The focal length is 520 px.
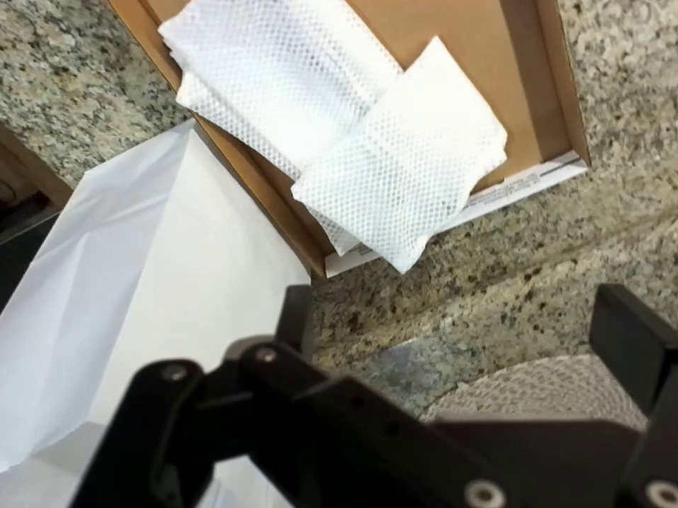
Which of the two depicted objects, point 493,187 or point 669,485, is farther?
point 493,187

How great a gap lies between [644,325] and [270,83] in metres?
0.414

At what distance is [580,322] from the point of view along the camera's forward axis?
1.903ft

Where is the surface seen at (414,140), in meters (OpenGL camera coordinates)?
(0.073, 0.110, -0.496)

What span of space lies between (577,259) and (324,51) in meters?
0.330

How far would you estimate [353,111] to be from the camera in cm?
50.2

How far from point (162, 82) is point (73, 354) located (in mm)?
287

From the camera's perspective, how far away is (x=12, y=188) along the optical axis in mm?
1499

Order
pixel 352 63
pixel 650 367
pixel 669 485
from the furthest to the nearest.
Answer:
pixel 352 63
pixel 650 367
pixel 669 485

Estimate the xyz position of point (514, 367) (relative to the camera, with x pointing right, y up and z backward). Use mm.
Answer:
(212, -137, -617)

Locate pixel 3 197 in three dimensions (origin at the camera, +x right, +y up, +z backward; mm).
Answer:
(-951, 160, -1515)

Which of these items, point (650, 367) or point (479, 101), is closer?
point (650, 367)

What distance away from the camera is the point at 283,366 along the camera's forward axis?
11.2 centimetres

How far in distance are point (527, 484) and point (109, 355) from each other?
10.98 inches

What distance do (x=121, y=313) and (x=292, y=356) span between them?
25.0 centimetres

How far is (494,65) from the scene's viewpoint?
0.507 meters

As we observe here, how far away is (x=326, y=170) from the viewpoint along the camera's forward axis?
0.498m

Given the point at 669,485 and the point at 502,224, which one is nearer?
the point at 669,485

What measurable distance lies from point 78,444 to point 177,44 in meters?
0.319

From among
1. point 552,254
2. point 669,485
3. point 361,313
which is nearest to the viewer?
point 669,485

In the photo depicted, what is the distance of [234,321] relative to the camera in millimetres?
442

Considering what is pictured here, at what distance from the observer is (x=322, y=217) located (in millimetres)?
551

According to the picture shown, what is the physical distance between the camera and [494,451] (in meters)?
0.087
